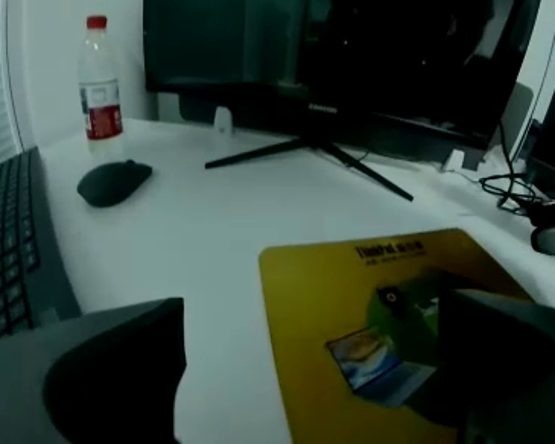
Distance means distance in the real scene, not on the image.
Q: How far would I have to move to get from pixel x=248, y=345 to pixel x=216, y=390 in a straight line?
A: 35 mm
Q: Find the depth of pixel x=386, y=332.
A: 162 mm
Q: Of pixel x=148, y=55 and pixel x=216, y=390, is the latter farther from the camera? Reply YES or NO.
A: NO
